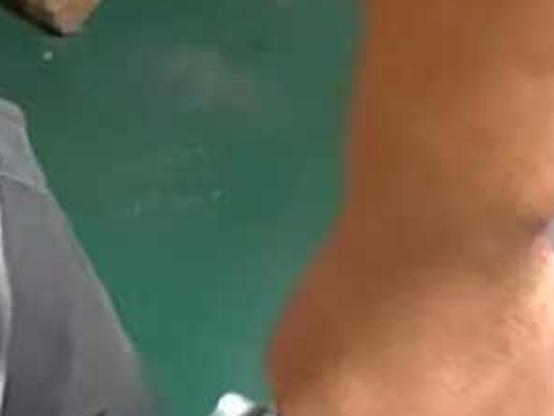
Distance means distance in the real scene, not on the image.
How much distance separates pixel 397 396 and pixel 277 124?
1.32 meters

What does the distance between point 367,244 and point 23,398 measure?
0.43 metres

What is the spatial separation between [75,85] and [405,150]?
4.813 feet

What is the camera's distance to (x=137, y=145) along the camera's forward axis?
1.62 metres

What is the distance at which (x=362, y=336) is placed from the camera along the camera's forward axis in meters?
0.30

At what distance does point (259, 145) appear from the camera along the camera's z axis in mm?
1594

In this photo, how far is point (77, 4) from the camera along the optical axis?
5.625ft

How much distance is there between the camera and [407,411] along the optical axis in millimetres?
298

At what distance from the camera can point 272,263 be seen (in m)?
1.54

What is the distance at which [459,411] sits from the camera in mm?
304

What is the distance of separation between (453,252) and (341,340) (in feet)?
0.15

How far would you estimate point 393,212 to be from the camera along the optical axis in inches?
11.10

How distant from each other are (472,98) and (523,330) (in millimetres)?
82

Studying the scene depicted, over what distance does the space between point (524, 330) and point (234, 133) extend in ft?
4.34

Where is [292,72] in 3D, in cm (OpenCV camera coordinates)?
(2.6, -21.2, 164.3)

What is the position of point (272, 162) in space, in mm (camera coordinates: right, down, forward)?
(-6, -69, 1574)

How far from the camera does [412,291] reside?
0.943 feet

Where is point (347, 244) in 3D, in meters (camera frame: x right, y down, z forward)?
(0.020, 0.010, 0.294)
